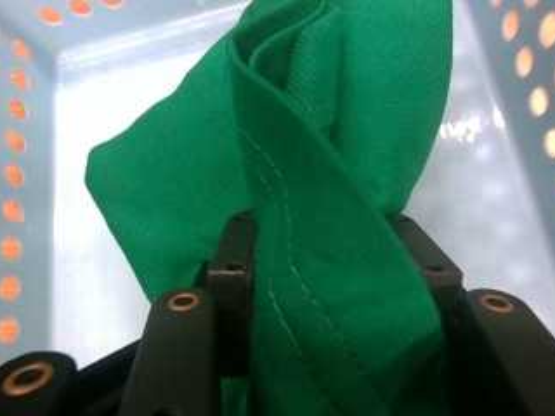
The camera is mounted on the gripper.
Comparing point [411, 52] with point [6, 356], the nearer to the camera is point [411, 52].
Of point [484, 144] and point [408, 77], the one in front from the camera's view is point [408, 77].
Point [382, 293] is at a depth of 0.071 m.
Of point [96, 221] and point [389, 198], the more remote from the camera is point [96, 221].
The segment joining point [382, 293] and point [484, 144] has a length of 0.099 m.
